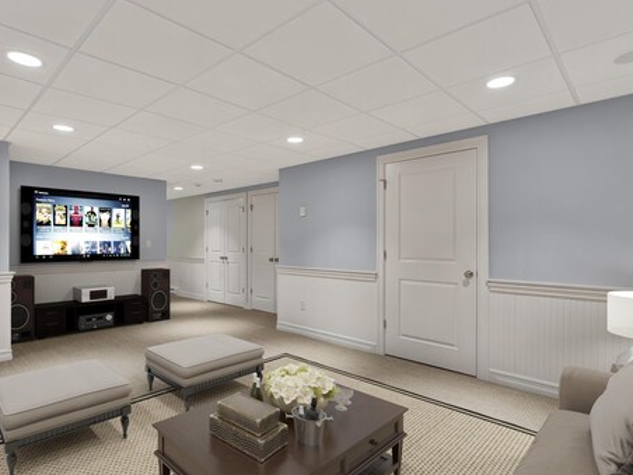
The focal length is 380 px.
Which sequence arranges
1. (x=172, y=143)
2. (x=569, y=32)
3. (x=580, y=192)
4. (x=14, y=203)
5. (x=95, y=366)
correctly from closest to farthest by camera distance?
(x=569, y=32)
(x=95, y=366)
(x=580, y=192)
(x=172, y=143)
(x=14, y=203)

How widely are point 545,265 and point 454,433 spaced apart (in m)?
1.71

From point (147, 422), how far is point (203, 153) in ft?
10.1

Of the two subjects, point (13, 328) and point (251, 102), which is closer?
point (251, 102)

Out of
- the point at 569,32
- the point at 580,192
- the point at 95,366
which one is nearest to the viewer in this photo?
the point at 569,32

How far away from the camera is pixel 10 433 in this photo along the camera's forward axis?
80.6 inches

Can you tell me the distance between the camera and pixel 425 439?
8.58 feet

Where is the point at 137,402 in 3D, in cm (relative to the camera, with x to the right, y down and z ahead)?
(-148, 137, 308)

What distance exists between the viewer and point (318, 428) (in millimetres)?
1781

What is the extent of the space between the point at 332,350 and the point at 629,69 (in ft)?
12.3

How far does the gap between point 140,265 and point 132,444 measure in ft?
14.4

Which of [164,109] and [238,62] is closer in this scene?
[238,62]

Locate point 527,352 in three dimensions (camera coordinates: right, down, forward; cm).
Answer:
(189, 104, 352)

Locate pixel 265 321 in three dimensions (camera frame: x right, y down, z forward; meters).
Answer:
(-0.87, 1.40, 6.31)

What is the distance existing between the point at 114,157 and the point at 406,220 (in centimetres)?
380

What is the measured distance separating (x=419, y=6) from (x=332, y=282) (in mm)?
3691

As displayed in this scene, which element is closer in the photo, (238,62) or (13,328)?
(238,62)

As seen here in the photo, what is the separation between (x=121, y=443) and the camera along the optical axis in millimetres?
2460

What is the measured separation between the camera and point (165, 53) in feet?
7.31

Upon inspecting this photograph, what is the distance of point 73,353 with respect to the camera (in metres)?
4.32

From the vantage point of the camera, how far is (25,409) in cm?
210

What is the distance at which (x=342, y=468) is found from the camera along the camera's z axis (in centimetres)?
180

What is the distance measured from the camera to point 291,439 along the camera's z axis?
72.7 inches
